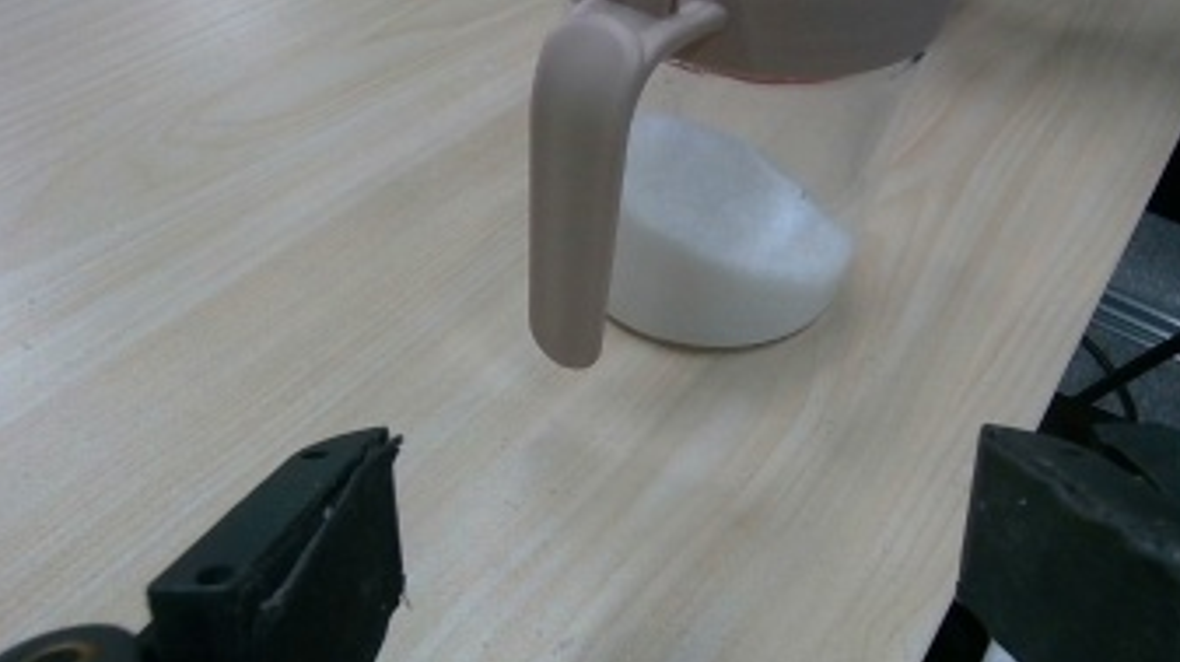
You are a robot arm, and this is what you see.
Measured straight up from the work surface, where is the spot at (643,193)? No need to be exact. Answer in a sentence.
It's 2 in up.

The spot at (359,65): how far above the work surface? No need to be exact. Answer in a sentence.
It's 0 in up.

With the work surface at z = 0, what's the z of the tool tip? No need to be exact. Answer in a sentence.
I'd estimate 2 in.

